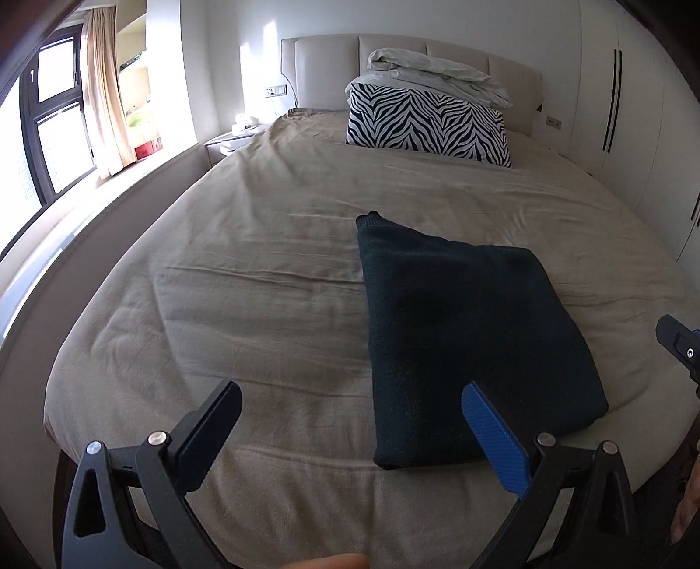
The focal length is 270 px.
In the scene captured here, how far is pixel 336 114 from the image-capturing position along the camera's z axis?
4.383ft

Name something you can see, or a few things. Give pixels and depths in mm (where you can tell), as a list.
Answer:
- window ledge [65,218]
- dark teal garment [468,346]: 188 mm
- beige bed [271,279]: 323 mm

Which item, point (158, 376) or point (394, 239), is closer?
point (158, 376)

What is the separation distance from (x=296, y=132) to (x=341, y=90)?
850 mm

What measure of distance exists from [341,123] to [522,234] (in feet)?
3.502

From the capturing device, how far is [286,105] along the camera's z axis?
5.232 feet

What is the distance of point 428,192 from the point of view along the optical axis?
19.98 inches

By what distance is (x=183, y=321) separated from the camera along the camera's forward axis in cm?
27.7

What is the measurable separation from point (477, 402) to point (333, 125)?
1.289 meters

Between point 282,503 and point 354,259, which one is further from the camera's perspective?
point 354,259

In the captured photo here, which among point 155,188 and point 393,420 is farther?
point 155,188

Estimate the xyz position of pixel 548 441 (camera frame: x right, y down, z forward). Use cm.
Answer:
(6.2, 4.4, 5.8)

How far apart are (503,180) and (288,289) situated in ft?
2.236

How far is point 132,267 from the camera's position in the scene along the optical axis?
0.355m

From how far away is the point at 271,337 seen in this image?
264 mm

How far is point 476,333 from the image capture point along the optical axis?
196 millimetres

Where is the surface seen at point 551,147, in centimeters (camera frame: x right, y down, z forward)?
(182.8, -138.9, 162.8)

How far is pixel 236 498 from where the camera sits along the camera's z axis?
0.154m
